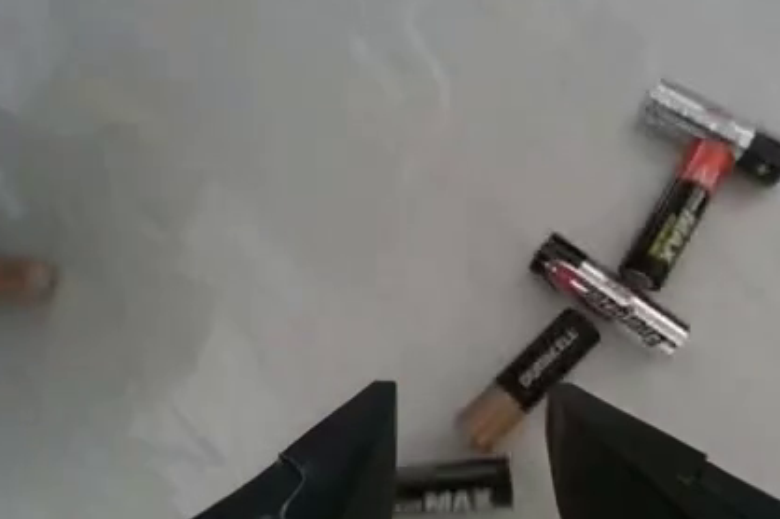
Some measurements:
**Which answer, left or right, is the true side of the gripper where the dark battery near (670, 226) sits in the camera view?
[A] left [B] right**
B

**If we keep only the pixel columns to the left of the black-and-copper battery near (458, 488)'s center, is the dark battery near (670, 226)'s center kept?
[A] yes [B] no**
B

